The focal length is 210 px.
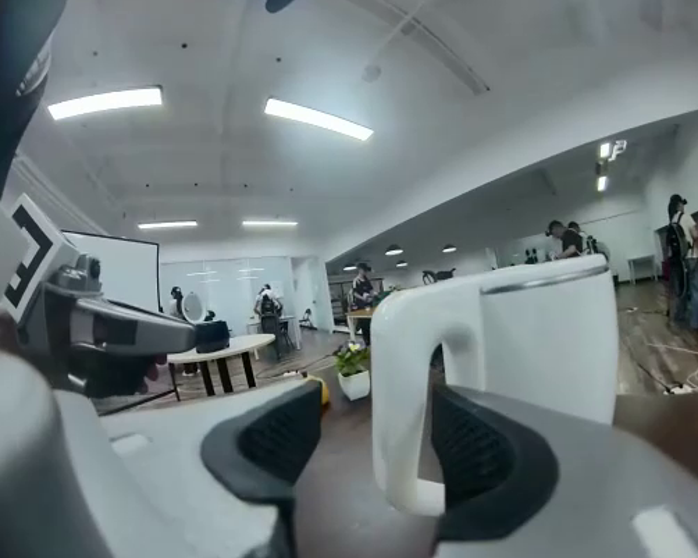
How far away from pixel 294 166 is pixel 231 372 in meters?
4.007

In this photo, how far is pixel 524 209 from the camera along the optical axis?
3943mm

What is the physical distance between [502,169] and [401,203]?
1775 millimetres

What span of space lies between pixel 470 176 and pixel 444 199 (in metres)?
0.503

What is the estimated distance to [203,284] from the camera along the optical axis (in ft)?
15.413

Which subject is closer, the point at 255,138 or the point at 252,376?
the point at 252,376

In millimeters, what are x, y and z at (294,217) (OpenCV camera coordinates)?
(-1563, -1715, 5793)

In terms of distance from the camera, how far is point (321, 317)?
20.667ft

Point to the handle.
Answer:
(401, 386)

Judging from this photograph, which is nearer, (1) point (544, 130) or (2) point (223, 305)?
(1) point (544, 130)

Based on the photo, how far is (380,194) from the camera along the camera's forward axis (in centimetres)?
389.6

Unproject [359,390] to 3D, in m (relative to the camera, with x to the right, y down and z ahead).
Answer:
(0.021, 0.274, 0.481)

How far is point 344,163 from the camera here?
154.28 inches

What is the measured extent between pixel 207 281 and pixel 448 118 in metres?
5.887

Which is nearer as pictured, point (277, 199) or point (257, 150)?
point (257, 150)

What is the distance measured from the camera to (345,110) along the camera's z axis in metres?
2.587

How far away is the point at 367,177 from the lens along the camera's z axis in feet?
13.624

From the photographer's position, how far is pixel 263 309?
396.3 cm
